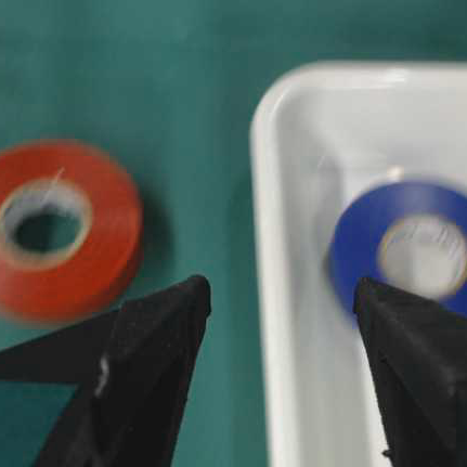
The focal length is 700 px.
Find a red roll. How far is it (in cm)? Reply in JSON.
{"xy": [65, 284], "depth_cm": 26.7}
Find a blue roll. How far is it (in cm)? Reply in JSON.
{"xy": [414, 213], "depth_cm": 29.1}
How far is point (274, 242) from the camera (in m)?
0.257
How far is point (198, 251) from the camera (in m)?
0.297
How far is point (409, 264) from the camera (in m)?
0.300
